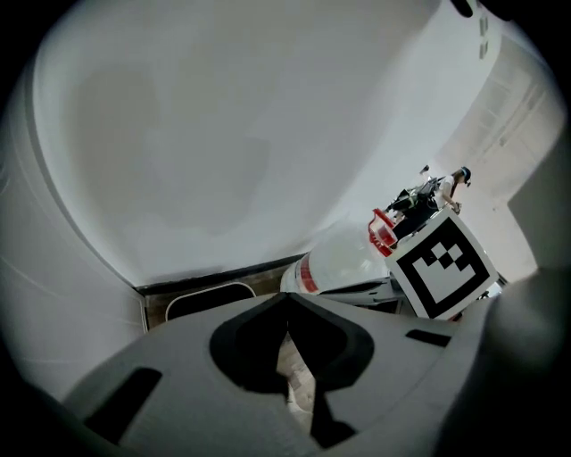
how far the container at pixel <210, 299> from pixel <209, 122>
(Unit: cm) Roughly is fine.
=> around 38 cm
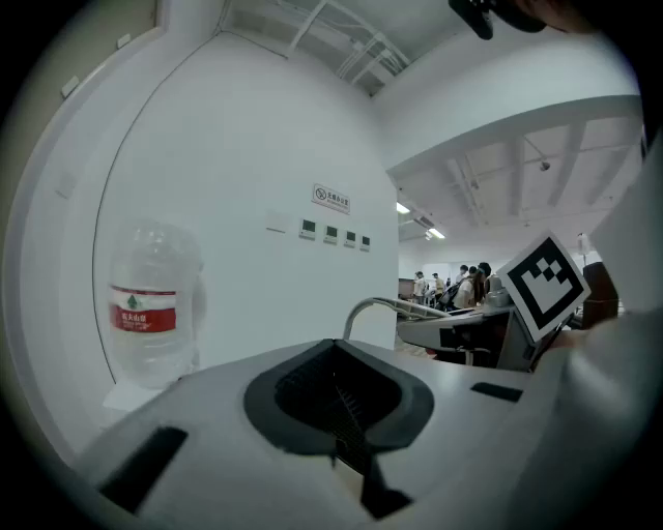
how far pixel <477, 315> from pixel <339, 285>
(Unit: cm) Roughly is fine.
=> around 74 cm
